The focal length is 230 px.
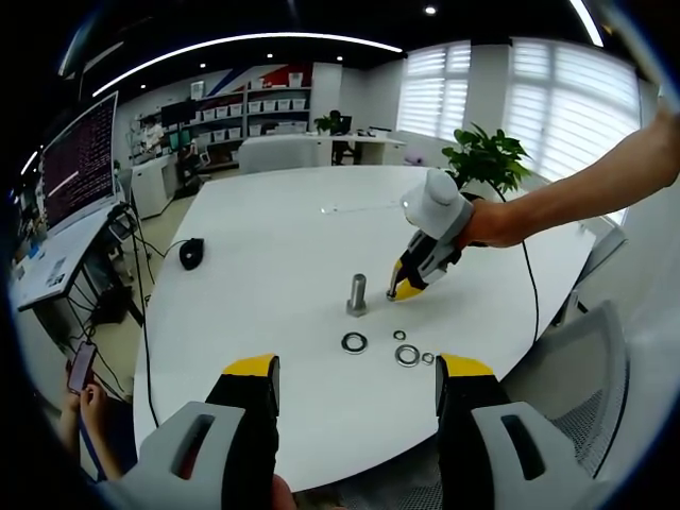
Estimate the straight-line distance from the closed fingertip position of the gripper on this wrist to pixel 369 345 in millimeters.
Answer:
193

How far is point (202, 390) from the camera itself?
0.206 meters

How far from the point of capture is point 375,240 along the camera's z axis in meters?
0.531

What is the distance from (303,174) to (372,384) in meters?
0.967

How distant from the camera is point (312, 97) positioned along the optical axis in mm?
3825

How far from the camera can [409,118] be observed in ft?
11.150

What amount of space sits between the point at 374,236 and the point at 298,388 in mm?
395

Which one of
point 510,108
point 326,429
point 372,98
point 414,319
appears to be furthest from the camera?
point 372,98

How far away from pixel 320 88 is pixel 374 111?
131.4 centimetres

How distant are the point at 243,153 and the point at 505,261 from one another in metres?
1.205

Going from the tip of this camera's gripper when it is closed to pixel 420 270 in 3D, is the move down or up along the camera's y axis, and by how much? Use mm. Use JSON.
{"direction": "up", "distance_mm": 44}

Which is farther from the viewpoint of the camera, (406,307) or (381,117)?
(381,117)

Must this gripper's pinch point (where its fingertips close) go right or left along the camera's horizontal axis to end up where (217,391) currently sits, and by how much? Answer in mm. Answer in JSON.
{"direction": "left", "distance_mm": 57}

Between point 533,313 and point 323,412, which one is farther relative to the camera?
point 533,313

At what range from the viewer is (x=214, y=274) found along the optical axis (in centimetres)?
38.8

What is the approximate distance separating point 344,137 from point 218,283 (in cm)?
294.8

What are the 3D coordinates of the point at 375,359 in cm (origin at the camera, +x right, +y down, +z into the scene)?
(3.4, 13.3, 27.9)

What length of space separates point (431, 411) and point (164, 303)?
46.8 centimetres

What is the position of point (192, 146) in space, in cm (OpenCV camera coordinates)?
(-259.4, -187.8, 267.4)

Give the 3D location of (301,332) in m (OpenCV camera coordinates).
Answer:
(-0.071, 0.104, 0.307)

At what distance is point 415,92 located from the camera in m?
3.055

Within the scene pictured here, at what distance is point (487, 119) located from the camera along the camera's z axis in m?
2.060

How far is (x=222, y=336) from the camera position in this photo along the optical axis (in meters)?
0.281

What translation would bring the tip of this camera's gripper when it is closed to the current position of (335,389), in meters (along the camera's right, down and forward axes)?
(-0.022, 0.098, 0.125)

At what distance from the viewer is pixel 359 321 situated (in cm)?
33.3

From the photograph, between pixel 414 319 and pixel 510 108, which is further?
pixel 510 108

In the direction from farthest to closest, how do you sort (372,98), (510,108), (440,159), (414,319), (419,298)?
(372,98) → (440,159) → (510,108) → (419,298) → (414,319)
